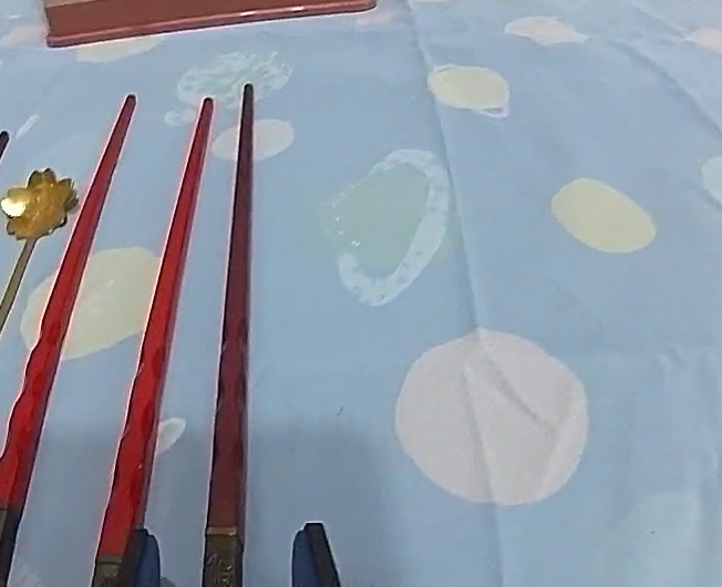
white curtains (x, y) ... white curtains not found
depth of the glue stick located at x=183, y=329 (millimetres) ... not found
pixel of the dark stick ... x=229, y=412
